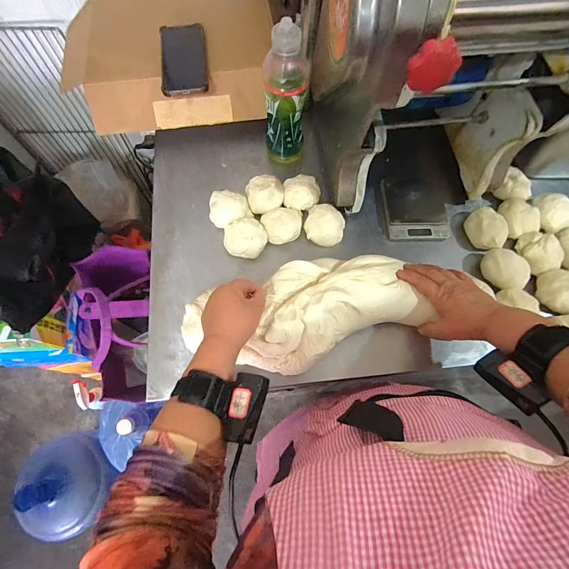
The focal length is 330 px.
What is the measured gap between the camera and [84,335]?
781 mm

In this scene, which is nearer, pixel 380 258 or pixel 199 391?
pixel 199 391

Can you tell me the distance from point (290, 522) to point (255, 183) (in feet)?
1.62

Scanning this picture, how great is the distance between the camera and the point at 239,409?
1.128 ft

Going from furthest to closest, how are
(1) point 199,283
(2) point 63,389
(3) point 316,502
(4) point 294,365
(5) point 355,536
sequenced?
(2) point 63,389, (1) point 199,283, (4) point 294,365, (3) point 316,502, (5) point 355,536

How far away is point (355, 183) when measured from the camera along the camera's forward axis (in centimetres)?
52.9

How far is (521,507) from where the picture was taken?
0.613 feet

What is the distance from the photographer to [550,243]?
0.54m

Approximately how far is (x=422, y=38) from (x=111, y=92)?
0.52 meters

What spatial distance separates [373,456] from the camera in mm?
234

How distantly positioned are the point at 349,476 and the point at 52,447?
96.2 cm

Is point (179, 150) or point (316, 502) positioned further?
point (179, 150)

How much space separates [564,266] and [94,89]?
850 mm

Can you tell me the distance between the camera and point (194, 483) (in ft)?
0.97

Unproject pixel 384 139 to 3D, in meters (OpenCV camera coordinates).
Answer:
(0.130, -0.190, 0.433)

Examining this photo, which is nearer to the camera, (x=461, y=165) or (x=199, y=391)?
(x=199, y=391)

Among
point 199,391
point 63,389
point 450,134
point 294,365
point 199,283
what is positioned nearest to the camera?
point 199,391

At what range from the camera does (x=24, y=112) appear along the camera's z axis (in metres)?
0.93

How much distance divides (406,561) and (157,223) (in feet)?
1.85

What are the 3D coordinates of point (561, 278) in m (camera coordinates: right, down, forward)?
(0.442, -0.009, 0.528)

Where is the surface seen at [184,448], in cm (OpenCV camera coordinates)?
(-9.3, 15.3, 30.9)

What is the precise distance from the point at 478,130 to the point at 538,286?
0.27 metres

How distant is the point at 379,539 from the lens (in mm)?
180
